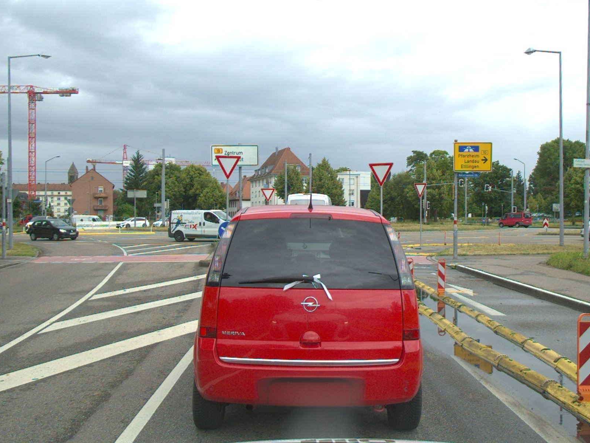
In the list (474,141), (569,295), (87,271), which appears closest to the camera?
(569,295)

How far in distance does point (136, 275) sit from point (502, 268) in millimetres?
10621

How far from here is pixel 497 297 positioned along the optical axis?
12.2 m

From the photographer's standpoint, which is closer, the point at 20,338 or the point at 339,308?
the point at 339,308

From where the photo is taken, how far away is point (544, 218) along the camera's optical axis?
153 feet

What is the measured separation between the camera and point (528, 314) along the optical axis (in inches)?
397

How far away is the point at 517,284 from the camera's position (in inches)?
549

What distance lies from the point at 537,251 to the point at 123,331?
22189 millimetres

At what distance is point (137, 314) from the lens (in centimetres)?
976

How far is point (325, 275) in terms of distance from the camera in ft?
13.1

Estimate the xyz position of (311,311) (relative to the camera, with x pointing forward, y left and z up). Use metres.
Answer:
(3.89, -0.11, -0.56)

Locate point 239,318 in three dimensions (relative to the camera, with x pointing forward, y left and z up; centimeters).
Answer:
(394, 37, -61)

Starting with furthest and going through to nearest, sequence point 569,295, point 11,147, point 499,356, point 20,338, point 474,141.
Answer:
point 11,147 > point 474,141 > point 569,295 > point 20,338 > point 499,356

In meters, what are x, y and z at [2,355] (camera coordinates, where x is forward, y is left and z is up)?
(7.03, 3.38, -1.48)

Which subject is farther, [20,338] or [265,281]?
[20,338]

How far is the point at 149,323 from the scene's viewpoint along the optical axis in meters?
8.85

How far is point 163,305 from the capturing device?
422 inches

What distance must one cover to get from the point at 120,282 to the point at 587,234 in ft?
93.7

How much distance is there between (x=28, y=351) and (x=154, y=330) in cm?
166

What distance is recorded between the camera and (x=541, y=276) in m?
14.9

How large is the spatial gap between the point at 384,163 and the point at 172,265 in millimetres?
7702

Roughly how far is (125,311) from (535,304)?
7.53 meters
